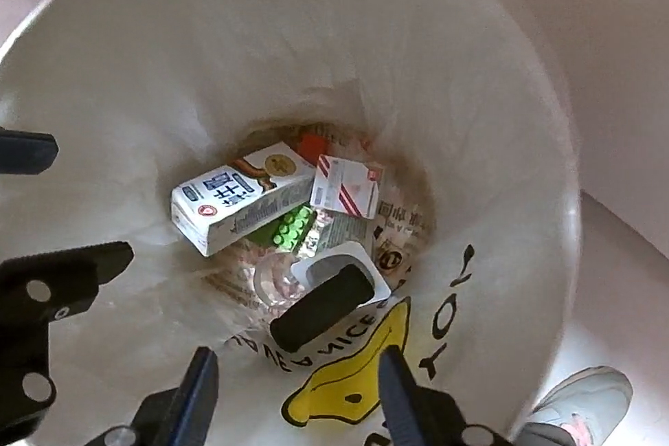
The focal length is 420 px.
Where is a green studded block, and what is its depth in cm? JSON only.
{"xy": [291, 233], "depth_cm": 38.1}
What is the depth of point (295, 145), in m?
0.37
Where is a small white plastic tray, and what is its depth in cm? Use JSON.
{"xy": [358, 256], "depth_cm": 31.7}
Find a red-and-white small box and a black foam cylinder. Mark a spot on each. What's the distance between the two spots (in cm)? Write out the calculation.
Red-and-white small box: pixel (345, 194), depth ≈ 34.5 cm
Black foam cylinder: pixel (321, 311), depth ≈ 32.9 cm
Difference in the image plane ≈ 9.7 cm
Depth difference = 34.5 - 32.9 = 1.6 cm
Distance = sqrt(difference in the image plane^2 + depth difference^2) = sqrt(9.7^2 + 1.6^2) = 9.8 cm
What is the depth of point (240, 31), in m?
0.18
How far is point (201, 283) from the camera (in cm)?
35.1
